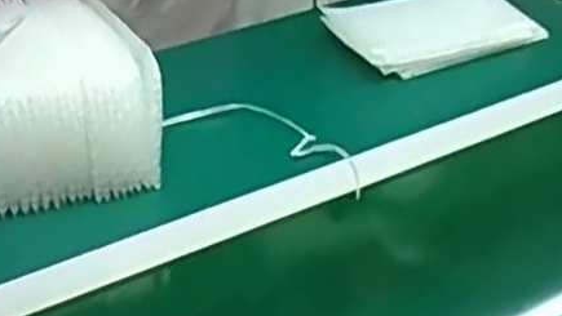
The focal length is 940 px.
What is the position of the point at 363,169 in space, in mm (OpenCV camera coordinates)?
(80, 11, 924)

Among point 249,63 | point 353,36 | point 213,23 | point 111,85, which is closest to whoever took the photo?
point 111,85

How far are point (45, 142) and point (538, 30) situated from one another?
24.31 inches

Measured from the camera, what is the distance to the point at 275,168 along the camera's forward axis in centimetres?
92.5

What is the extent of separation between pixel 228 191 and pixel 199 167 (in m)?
0.038

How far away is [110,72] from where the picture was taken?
0.823 m

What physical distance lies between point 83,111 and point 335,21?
0.391 meters

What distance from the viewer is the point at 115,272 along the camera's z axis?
0.805 metres

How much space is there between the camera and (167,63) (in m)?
1.262

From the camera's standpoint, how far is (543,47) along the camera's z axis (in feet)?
3.758

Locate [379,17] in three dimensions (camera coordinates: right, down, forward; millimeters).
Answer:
(115, -165, 1110)

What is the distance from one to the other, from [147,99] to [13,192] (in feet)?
0.480

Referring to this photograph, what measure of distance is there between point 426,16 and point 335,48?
0.398ft

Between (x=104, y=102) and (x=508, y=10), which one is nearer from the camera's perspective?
(x=104, y=102)

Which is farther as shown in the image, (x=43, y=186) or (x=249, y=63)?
(x=249, y=63)

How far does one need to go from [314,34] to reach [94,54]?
350 mm

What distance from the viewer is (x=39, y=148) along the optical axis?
0.811m

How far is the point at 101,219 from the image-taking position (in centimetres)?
86.8

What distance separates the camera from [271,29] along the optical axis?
116.0cm

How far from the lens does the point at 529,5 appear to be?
46.68 inches

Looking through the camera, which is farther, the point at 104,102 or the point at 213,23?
the point at 213,23

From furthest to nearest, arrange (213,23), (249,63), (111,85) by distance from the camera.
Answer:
(213,23), (249,63), (111,85)

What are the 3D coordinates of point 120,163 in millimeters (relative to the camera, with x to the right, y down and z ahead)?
(-147, 5, 854)
